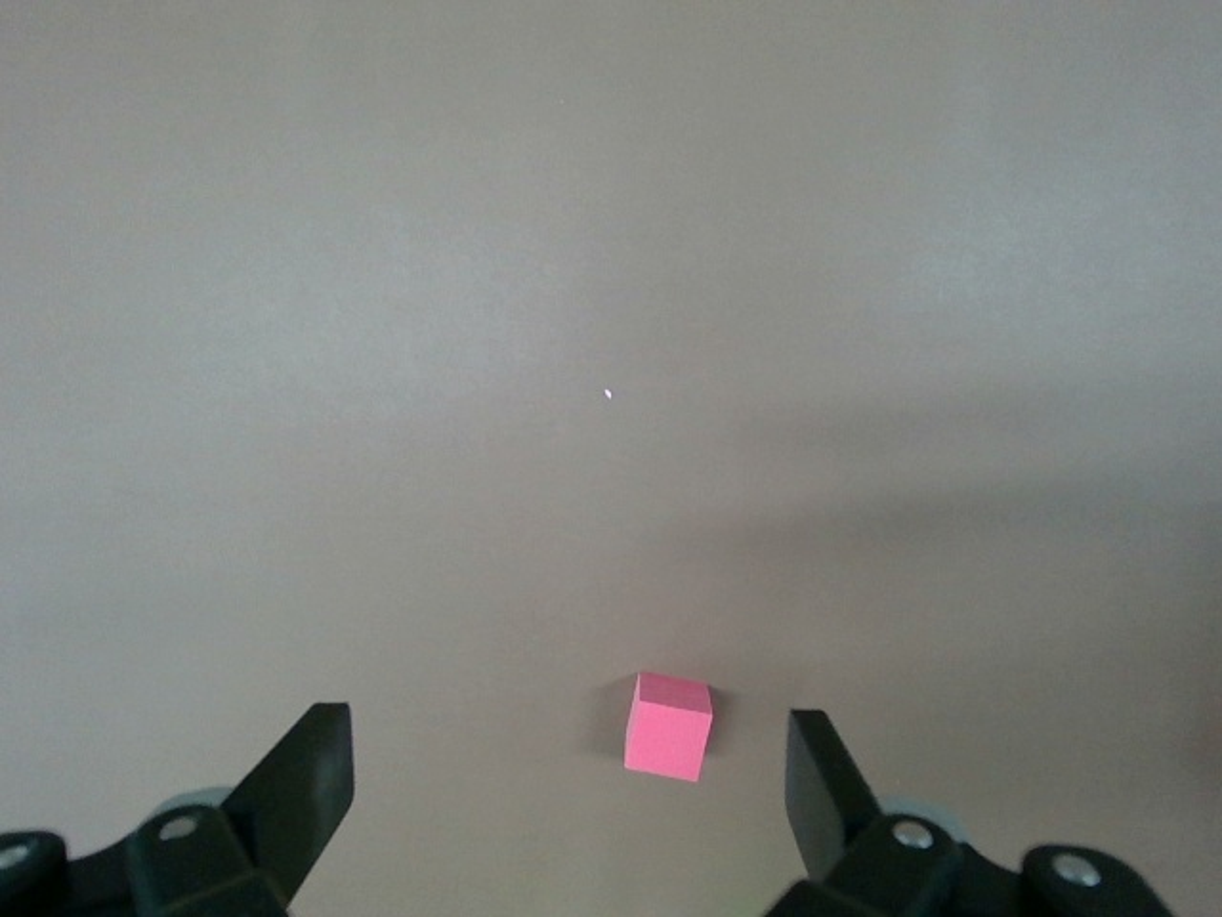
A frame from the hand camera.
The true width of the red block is 2.7 in.
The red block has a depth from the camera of 23.3 in.
